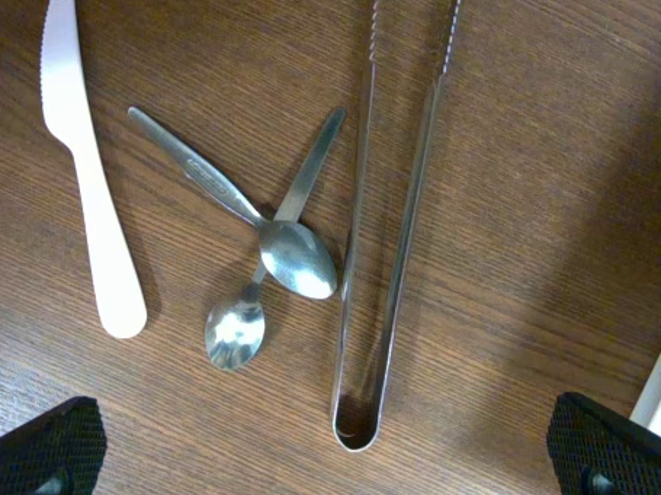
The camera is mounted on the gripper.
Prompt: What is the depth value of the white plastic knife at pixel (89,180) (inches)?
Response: It's about 8.9 in away.

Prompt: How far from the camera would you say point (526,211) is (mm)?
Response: That's 237 mm.

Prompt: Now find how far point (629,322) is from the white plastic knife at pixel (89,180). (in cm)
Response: About 27.7 cm apart.

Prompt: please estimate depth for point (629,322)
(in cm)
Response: About 23.7 cm from the camera.

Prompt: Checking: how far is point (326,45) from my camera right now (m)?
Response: Looks like 0.237 m.

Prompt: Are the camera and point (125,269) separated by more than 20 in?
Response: No.

